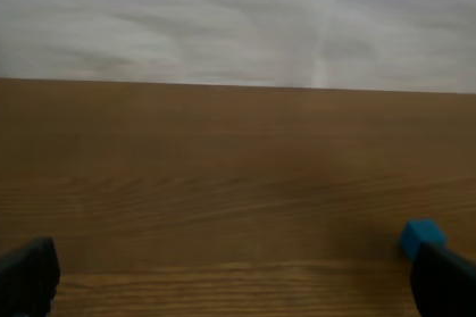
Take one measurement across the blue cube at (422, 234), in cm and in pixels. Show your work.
Actual span ≈ 3.7 cm
Edge pixels: (401, 245), (438, 227)
Span in pixels = sqrt((438 - 401)^2 + (245 - 227)^2) = 41 px
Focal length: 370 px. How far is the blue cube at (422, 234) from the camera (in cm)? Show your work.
Depth = focal length * actual span / span in pixels = 370 * 3.7 / 41 = 33.4 cm
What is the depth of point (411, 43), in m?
0.660
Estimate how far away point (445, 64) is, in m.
0.691
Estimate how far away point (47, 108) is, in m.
0.517
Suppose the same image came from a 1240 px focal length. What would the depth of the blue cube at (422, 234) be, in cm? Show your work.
Depth = focal length * actual span / span in pixels = 1240 * 3.7 / 41 = 111.9 cm
